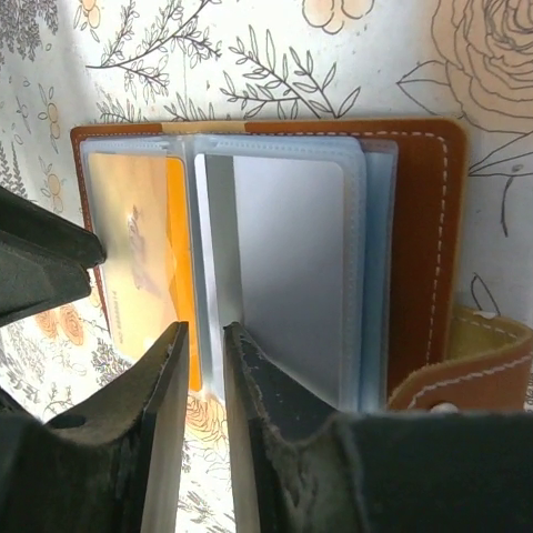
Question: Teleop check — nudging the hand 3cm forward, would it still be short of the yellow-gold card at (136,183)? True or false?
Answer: True

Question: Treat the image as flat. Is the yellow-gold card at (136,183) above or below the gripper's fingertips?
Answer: Above

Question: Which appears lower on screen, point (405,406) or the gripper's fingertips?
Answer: Point (405,406)

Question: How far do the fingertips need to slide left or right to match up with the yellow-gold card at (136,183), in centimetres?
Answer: left 2.4

